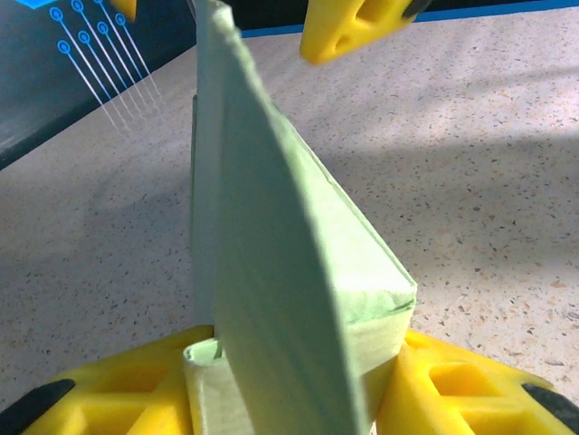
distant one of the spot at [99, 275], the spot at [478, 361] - The spot at [99, 275]
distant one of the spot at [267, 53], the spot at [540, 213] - The spot at [267, 53]
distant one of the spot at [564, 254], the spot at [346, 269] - The spot at [564, 254]
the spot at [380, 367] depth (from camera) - 7.1 centimetres
